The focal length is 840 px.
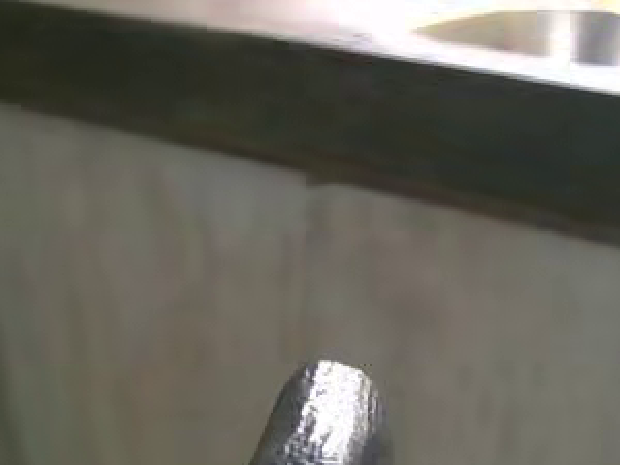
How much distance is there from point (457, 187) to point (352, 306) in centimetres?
12.7

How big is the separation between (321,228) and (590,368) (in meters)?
0.201

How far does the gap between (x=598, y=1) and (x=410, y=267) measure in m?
0.459

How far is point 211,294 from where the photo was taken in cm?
65.9

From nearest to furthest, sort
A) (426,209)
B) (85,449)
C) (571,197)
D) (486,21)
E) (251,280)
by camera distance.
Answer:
(571,197) → (426,209) → (251,280) → (486,21) → (85,449)

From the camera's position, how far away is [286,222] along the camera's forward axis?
589 millimetres

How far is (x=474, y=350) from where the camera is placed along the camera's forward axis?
0.529 metres

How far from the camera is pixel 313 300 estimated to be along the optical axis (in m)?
0.597

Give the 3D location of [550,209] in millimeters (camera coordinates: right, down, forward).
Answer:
(136, -13, 465)

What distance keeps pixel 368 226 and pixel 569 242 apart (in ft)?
0.447

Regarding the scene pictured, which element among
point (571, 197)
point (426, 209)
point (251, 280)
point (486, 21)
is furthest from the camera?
point (486, 21)

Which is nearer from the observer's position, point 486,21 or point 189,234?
point 189,234

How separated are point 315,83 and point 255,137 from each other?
0.064 m

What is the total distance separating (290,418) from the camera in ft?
0.273

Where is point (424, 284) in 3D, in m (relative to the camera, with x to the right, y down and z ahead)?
(0.074, 0.034, 0.537)

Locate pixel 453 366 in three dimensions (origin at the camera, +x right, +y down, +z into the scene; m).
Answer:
(0.095, 0.089, 0.543)

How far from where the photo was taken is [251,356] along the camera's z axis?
654 mm

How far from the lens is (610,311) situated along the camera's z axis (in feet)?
1.524

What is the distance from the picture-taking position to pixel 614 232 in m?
0.449

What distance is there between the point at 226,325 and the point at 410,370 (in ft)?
0.537

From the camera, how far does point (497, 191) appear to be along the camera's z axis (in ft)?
1.579

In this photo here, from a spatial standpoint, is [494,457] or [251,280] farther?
[251,280]

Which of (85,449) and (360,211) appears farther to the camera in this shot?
(85,449)
